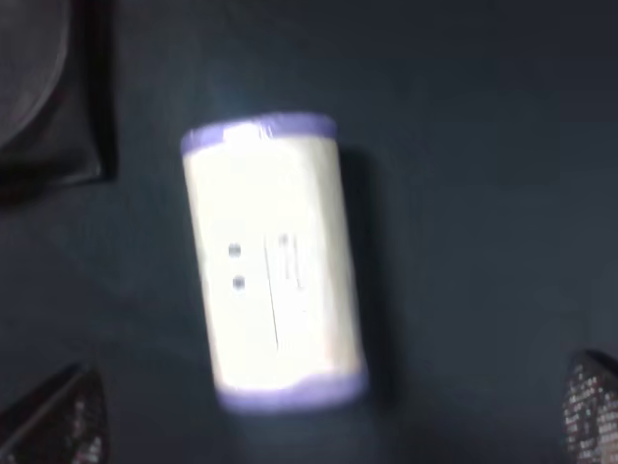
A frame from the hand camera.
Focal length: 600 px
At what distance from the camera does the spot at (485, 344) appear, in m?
I'd say 0.289 meters.
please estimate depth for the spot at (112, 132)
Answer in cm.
About 28.3 centimeters.
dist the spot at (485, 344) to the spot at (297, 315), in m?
That's roughly 0.110 meters.
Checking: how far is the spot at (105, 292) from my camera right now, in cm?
Roughly 28.6 centimeters.
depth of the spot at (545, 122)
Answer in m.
Around 0.286 meters.
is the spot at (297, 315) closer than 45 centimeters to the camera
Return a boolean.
true
